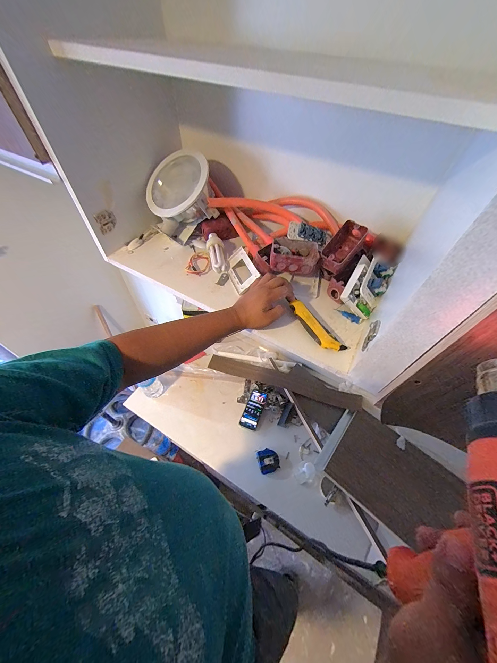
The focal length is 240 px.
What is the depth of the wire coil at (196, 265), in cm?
62.8
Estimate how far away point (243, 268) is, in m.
0.58
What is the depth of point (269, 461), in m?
0.86
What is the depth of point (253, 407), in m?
1.00
